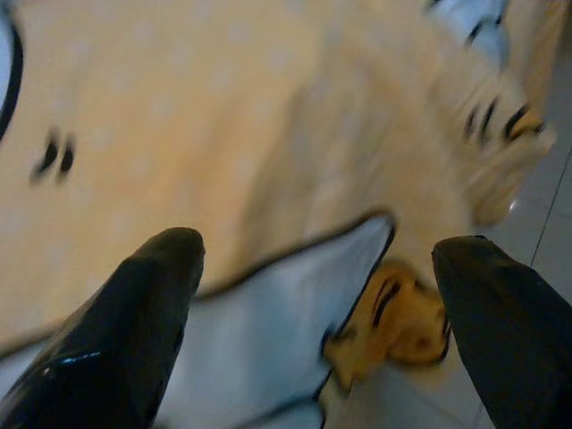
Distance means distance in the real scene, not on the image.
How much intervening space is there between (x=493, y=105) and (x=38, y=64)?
0.265 metres

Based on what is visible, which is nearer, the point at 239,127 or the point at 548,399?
the point at 548,399

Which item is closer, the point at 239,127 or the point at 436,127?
the point at 239,127

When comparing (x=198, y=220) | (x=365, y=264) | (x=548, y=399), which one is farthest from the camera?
(x=365, y=264)

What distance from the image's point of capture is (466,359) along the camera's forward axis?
86mm

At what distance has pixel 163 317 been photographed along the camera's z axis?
74mm

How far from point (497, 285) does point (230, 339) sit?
119mm

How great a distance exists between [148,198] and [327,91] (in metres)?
0.099

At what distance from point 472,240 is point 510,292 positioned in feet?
0.082

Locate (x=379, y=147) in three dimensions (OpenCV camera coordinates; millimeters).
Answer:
(50, -37, 200)

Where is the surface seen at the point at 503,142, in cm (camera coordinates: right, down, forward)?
(15.0, -5.1, 25.4)

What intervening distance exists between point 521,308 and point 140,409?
0.071 meters

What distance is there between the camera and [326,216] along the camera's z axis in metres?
0.188

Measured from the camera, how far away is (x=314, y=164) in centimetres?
17.9

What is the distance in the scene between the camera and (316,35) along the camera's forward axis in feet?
0.605

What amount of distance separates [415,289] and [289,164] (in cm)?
13.7

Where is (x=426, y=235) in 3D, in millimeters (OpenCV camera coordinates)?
(88, 13, 233)

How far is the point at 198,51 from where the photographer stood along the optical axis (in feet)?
0.582

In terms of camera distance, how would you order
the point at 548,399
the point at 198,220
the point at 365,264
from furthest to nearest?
the point at 365,264 > the point at 198,220 > the point at 548,399

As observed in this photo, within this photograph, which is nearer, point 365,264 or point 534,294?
point 534,294

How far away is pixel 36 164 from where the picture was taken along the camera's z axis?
0.167 metres

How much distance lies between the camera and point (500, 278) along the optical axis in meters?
0.074

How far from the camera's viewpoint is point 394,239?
0.236m
